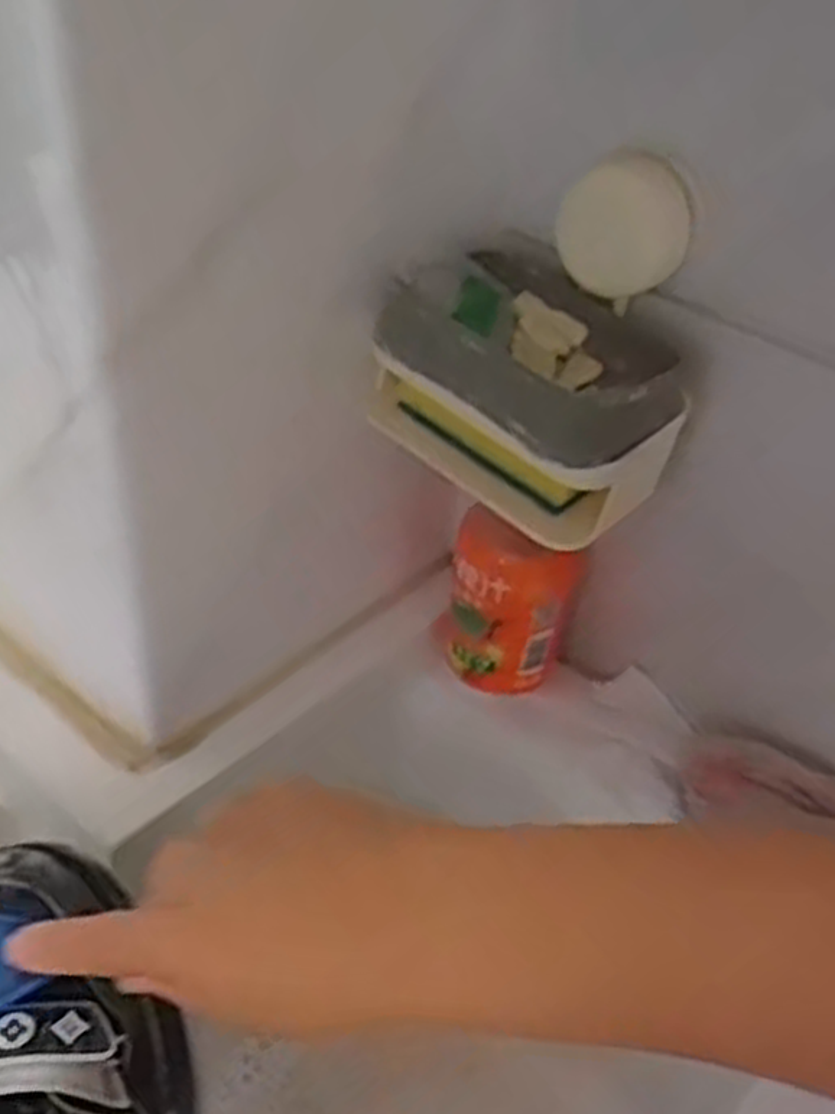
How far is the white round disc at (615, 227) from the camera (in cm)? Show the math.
Edge pixels: (624, 151), (623, 302)
Physical size ~ 6.6 cm
Apparent size = sqrt((624 - 623)**2 + (302 - 151)**2) = 151 px
Focal length ~ 1130 px
Depth = focal length * physical size / apparent size = 1130 * 6.6 / 151 = 49.4 cm
